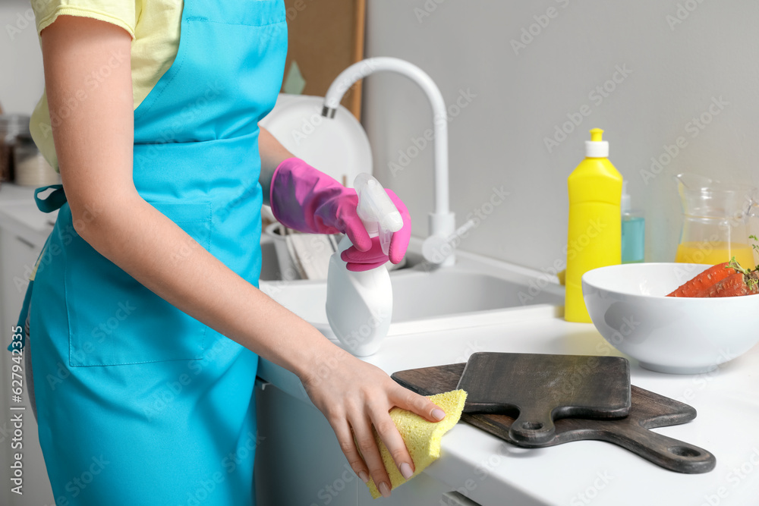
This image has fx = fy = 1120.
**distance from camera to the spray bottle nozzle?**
About 1.24 metres.

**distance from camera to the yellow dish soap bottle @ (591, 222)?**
About 1.46 metres.

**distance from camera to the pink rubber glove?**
About 1.33 metres.

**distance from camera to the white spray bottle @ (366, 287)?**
About 1.32 metres.

